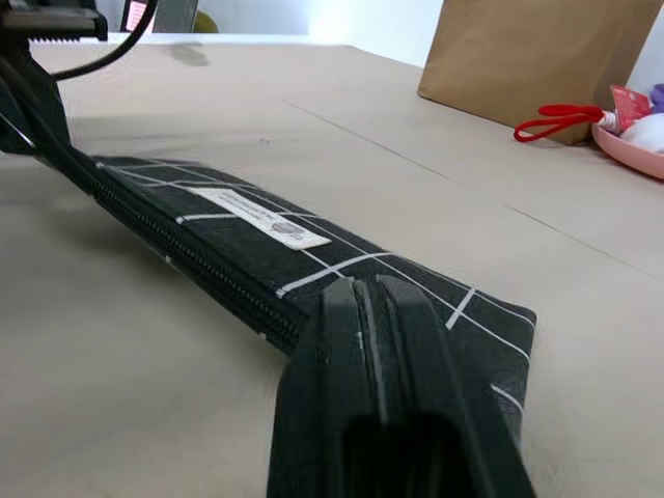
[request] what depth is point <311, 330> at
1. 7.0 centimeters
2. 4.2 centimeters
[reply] 1
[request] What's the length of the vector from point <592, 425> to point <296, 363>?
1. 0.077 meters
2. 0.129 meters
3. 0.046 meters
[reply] 2
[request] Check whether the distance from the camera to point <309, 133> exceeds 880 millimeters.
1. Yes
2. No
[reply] 2
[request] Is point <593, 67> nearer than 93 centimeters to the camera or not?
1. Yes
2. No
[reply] 1
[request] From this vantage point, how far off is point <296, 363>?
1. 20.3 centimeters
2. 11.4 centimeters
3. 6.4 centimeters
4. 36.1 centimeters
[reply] 3
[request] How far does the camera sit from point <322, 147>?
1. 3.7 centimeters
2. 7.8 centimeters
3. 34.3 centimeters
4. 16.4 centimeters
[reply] 3
